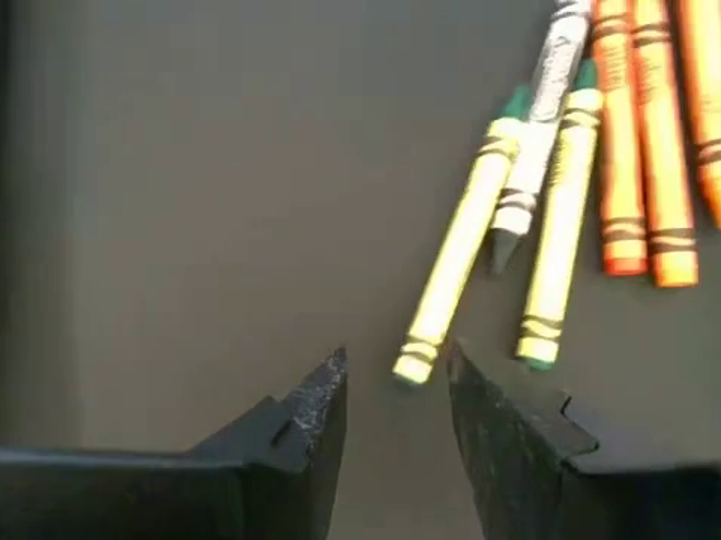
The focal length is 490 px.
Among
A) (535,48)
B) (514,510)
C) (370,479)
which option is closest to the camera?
(514,510)

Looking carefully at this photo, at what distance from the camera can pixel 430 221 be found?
140 mm

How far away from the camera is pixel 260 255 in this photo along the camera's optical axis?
138mm

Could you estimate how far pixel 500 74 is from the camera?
0.482 ft

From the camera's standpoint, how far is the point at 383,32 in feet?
0.492

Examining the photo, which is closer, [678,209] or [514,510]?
[514,510]

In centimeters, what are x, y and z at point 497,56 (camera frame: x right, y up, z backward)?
(4.1, 6.5, -14.8)

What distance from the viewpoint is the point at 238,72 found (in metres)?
0.148

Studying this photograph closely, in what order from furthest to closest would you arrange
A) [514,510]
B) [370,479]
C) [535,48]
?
[535,48]
[370,479]
[514,510]

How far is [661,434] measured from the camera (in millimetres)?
129

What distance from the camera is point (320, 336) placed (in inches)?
5.29

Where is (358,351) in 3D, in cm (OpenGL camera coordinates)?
(-0.1, -2.2, -13.4)

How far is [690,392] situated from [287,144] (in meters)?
0.130

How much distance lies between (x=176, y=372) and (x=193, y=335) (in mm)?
11

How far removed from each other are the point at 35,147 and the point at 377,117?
10.5 cm

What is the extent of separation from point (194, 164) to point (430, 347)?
8.7 cm

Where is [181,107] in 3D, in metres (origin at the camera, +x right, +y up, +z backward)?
(-0.055, 0.050, -0.147)

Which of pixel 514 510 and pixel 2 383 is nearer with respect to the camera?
pixel 514 510

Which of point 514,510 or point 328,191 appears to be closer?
point 514,510

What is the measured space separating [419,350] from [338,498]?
0.147ft

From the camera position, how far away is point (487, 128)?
0.144 meters

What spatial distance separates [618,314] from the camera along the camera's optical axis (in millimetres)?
134

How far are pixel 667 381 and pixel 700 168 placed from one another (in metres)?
0.060
